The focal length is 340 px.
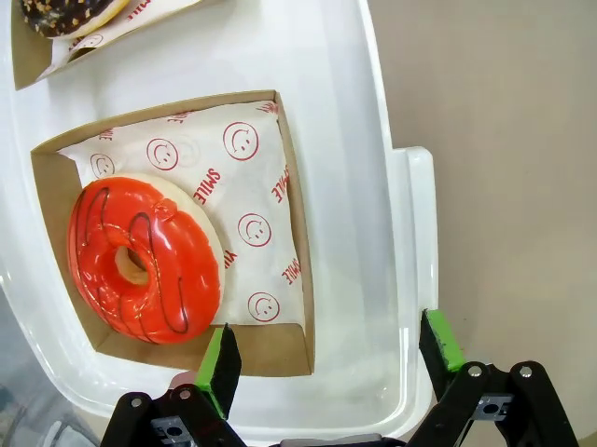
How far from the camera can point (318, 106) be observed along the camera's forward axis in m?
0.14

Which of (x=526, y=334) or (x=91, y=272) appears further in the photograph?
(x=526, y=334)

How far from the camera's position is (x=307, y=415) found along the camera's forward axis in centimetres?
19.9

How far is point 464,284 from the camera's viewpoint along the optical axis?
0.17 metres

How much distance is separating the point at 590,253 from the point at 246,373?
0.22 meters

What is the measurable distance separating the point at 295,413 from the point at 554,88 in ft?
0.81

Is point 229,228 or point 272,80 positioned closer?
point 272,80

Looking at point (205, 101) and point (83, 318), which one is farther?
point (83, 318)

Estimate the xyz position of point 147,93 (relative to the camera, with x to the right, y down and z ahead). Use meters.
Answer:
(-0.077, -0.069, 0.152)

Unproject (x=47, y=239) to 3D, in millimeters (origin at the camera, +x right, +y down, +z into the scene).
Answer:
(-181, 8, 197)

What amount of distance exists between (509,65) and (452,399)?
15.2 cm

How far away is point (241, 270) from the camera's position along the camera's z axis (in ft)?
0.58

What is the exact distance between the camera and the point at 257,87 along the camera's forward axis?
145mm

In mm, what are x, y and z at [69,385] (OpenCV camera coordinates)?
(-202, 139, 228)

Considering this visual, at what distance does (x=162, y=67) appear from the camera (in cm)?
14.7

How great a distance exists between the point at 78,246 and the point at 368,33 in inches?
6.69

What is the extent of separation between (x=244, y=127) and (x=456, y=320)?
158mm

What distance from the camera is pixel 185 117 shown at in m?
0.15

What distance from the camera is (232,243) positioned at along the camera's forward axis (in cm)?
17.2

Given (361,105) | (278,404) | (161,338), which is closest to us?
(361,105)

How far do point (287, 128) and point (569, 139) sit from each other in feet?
0.50

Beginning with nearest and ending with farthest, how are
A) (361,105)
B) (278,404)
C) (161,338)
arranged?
(361,105), (161,338), (278,404)

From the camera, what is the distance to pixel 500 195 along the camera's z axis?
153 millimetres
